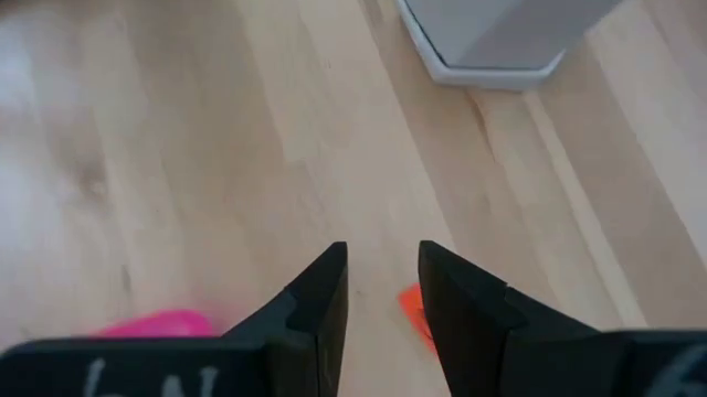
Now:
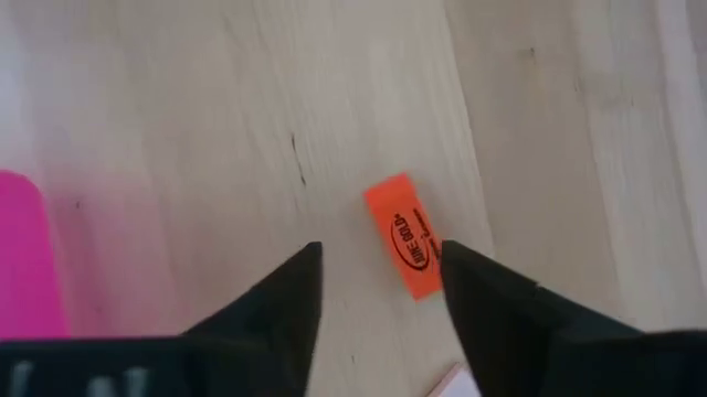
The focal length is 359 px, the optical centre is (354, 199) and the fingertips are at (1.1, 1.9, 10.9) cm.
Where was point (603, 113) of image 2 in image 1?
[536, 227]
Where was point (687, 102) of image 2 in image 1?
[587, 217]
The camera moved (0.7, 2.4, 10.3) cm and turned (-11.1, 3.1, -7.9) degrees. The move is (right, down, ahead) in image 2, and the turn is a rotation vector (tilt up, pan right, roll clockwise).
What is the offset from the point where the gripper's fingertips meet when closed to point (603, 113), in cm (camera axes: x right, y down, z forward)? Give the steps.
In image 1: (536, 227)
Lens distortion: small
Without the rotation = (536, 227) rotated by (11.1, -3.1, 7.9) degrees = (511, 180)
Shift in x = 511 − 603 = -92 px
Pixels from centre = 511 − 354 = 157 px
Depth = (focal length × move right − pixels from centre × move ahead) ÷ shift = (359 × 0.7 − 157 × 10.3) ÷ (-92) = (251.3 − 1617.1) ÷ (-92) = -1365.8 ÷ (-92) = 14.8 cm
Right of the camera ≈ 10.4 cm
Down from the camera ≈ -3.7 cm
Offset = (right, down, depth) − fingertips = (10.4, -3.7, 14.8) − (1.1, 1.9, 10.9) = (9.3, -5.6, 3.9) cm
Would closing now pinch that exact spot? no
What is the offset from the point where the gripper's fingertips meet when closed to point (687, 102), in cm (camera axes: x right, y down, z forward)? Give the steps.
In image 1: (587, 217)
Lens distortion: small
Without the rotation = (587, 217) rotated by (11.1, -3.1, 7.9) degrees = (561, 178)
Shift in x = 561 − 687 = -126 px
Pixels from centre = 561 − 354 = 207 px
Depth = (focal length × move right − pixels from centre × move ahead) ÷ shift = (359 × 0.7 − 207 × 10.3) ÷ (-126) = (251.3 − 2132.1) ÷ (-126) = -1880.8 ÷ (-126) = 14.9 cm
Right of the camera ≈ 14.0 cm
Down from the camera ≈ -4.1 cm
Offset = (right, down, depth) − fingertips = (14.0, -4.1, 14.9) − (1.1, 1.9, 10.9) = (12.9, -6.0, 4.0) cm
Would closing now pinch that exact spot? no
